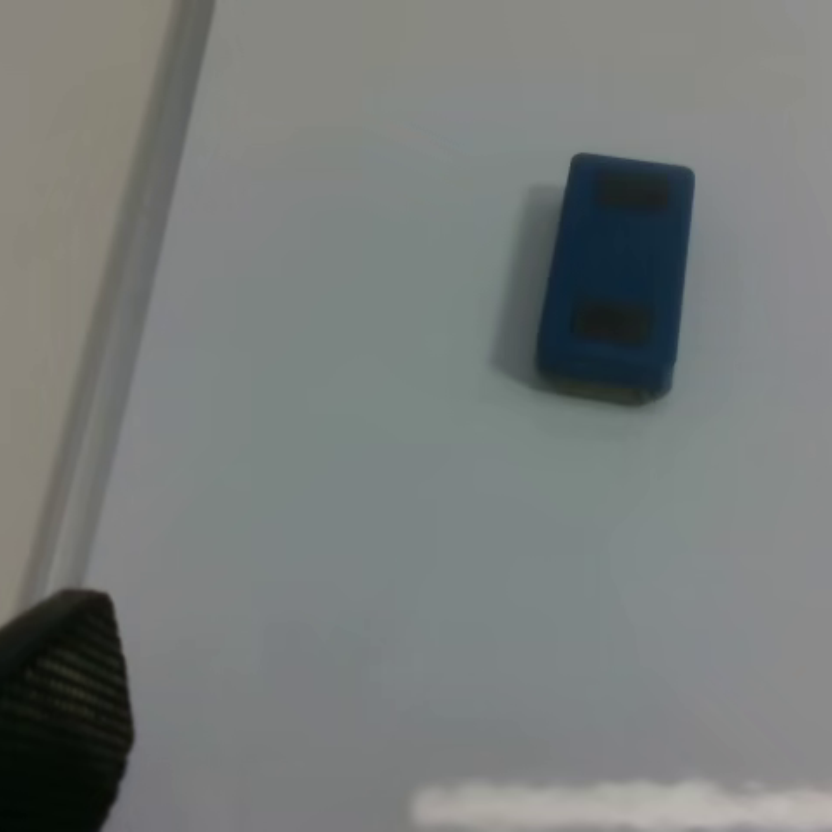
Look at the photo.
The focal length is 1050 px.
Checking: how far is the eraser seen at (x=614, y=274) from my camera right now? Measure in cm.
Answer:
The depth of the eraser seen at (x=614, y=274) is 43.0 cm.
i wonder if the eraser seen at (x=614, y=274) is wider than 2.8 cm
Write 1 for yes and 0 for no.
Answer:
1
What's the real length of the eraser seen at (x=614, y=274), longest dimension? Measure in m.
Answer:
Lengthwise, the eraser seen at (x=614, y=274) comes in at around 0.107 m.
